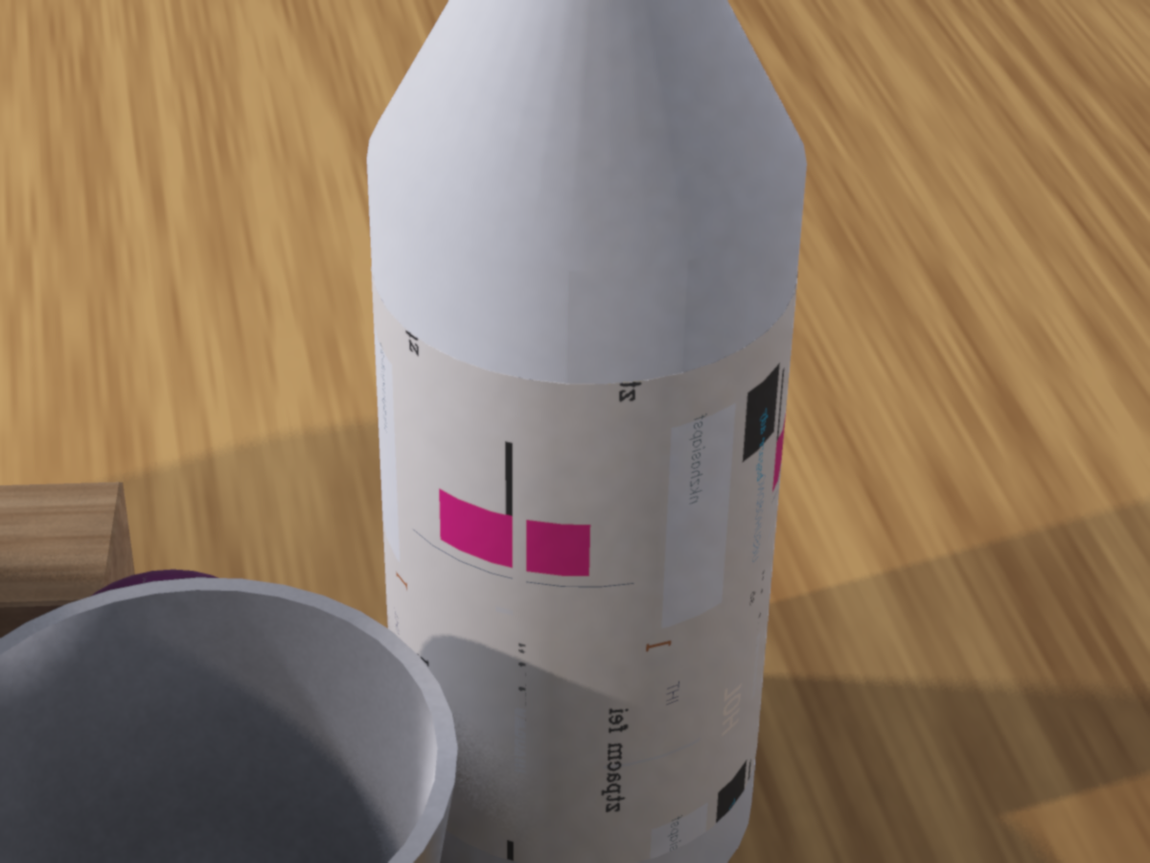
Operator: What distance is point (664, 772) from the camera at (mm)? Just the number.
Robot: 404
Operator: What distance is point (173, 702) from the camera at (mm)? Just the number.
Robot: 379
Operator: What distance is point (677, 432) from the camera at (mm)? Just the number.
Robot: 359
